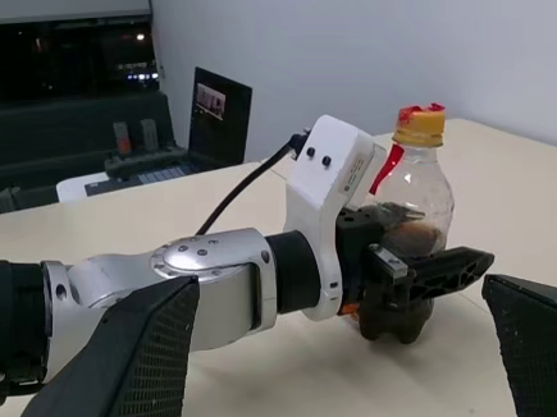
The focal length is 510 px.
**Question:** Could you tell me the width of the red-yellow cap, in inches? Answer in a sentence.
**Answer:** It measures about 1.1 in.

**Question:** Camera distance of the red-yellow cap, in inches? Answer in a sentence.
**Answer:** It's 12.1 in away.

